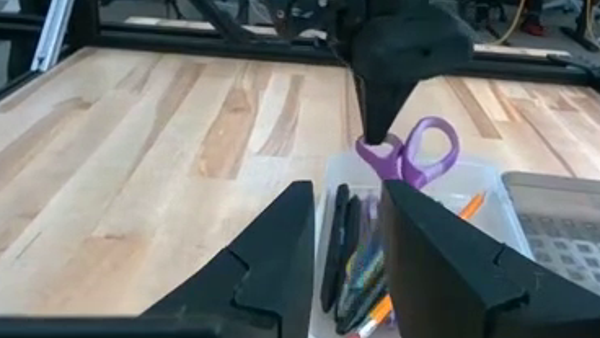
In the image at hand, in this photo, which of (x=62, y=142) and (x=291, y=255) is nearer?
(x=291, y=255)

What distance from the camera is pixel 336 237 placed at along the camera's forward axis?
0.378 metres

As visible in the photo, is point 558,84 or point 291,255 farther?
point 558,84

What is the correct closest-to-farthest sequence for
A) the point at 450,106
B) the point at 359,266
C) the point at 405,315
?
the point at 405,315 < the point at 359,266 < the point at 450,106

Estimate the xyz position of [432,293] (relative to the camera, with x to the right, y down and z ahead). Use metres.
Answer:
(0.020, 0.018, 0.080)

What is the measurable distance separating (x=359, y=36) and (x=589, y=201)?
0.246 m

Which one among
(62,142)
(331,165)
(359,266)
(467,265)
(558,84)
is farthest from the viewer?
(558,84)

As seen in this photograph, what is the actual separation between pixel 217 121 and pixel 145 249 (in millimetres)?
220

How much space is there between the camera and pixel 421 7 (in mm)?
332

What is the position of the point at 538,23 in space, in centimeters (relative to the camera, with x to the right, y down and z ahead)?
(159.6, -96.7, 341.3)

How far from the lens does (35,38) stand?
2.562ft

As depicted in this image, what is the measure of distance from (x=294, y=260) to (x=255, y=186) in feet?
1.252

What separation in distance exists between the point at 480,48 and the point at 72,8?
59.4 centimetres

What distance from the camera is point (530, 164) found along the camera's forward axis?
514 millimetres

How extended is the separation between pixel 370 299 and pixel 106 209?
8.49 inches

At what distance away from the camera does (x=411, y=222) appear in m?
0.087

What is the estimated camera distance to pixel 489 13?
3410 millimetres

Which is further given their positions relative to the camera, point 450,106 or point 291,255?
point 450,106

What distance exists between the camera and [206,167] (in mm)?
477

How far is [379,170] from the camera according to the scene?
0.385m

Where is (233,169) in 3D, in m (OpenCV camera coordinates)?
(-0.059, -0.001, 0.477)

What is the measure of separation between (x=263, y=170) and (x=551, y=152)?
0.299 m

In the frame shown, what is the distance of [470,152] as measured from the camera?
52.9 centimetres
